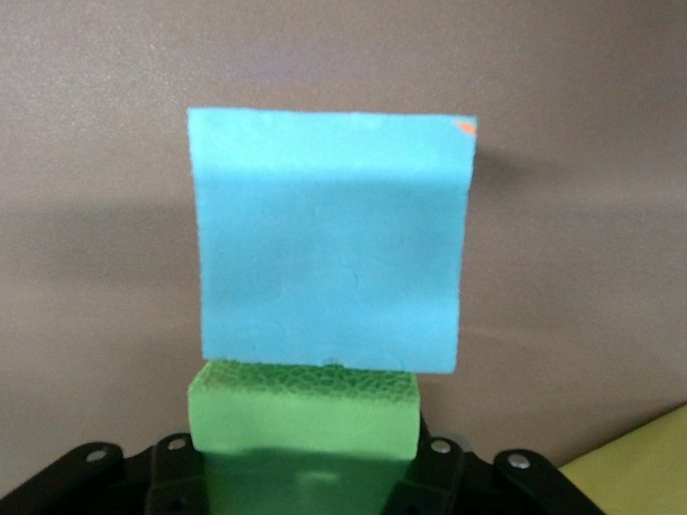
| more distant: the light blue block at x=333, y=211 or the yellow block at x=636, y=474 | The yellow block |
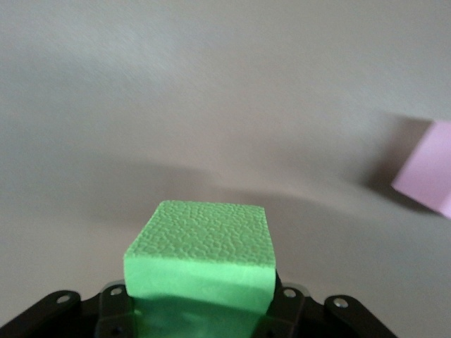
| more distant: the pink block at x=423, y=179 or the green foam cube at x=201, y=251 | The pink block |
